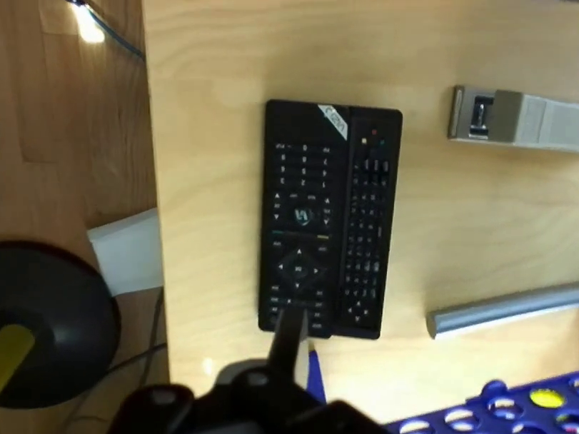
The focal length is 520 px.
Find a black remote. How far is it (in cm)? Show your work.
Location: (330, 152)
Edge pixels: (315, 336), (334, 106)
Span in pixels = √((334 - 315)² + (336 - 106)²) = 231 px
Actual span ≈ 15.5 cm
Depth = focal length × actual span / span in pixels = 520 × 15.5 / 231 = 34.9 cm
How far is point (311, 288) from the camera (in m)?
0.359
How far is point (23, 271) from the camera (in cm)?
99.4
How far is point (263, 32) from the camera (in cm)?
32.5
